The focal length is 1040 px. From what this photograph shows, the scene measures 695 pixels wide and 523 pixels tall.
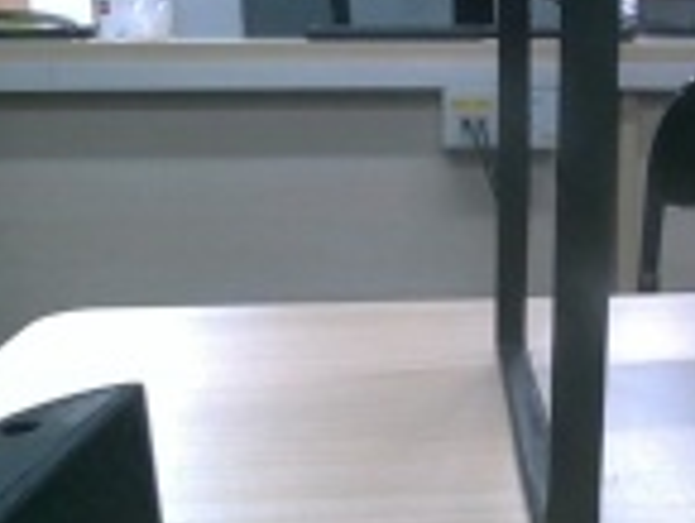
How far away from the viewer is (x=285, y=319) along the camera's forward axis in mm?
509

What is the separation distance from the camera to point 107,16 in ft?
5.27

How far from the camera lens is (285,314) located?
0.52m

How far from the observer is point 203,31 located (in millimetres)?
2354

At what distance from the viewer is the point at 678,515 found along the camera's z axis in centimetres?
28.7

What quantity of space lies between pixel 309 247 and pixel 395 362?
108.6cm

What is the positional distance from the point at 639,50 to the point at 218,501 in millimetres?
1318

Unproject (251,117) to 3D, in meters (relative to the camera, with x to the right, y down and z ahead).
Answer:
(-0.122, -0.193, 1.484)

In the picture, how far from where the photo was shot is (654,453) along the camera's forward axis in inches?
13.00

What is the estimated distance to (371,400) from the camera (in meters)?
0.40

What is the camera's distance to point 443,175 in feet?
4.95

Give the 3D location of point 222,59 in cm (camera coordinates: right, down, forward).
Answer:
(-15.6, -26.4, 146.0)

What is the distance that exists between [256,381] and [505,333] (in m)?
0.10

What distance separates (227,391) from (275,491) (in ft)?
0.31

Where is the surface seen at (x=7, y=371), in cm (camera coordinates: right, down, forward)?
(-13.6, 4.6, 45.5)

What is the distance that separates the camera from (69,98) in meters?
1.48
